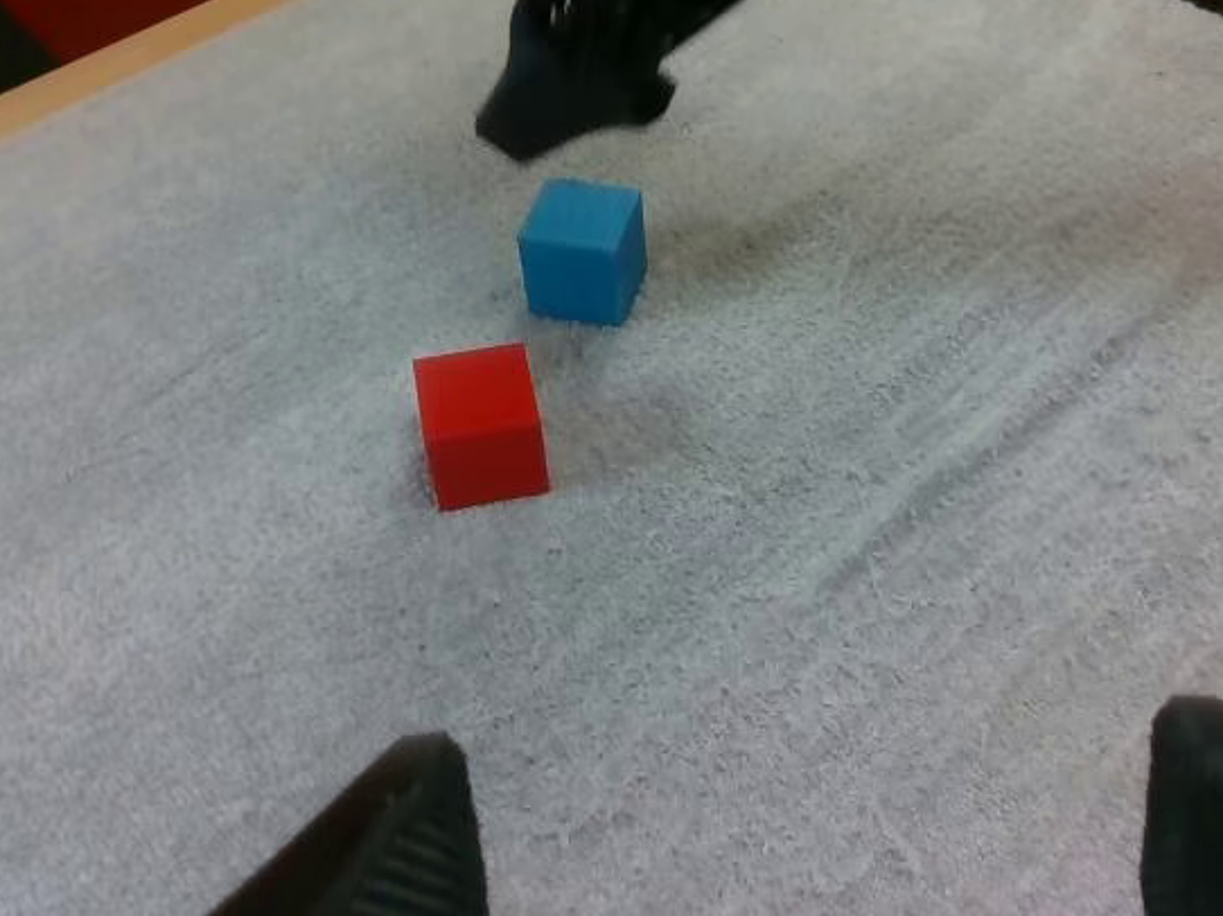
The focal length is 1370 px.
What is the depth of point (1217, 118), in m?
0.640
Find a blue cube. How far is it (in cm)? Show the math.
Location: (583, 238)
Edge pixels: (574, 318), (591, 184)
Size in the image = sqrt((591 - 574)^2 + (318 - 184)^2) = 135 px
True size ≈ 5.3 cm
Depth = focal length * true size / size in the image = 1370 * 5.3 / 135 = 53.8 cm
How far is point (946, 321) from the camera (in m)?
0.547
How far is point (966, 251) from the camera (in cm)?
57.6
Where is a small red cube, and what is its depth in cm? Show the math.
Location: (477, 395)
Edge pixels: (469, 353), (494, 502)
Size in the image = sqrt((494 - 469)^2 + (502 - 353)^2) = 151 px
True size ≈ 5.3 cm
Depth = focal length * true size / size in the image = 1370 * 5.3 / 151 = 48.1 cm
